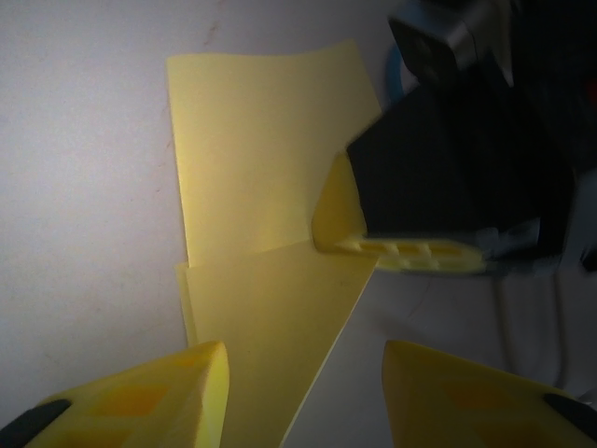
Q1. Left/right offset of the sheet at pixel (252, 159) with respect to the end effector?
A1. 2.5 centimeters left

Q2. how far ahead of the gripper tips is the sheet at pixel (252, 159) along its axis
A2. 10.6 centimeters

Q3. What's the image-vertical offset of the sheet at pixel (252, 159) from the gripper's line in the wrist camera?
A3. 2.3 centimeters up

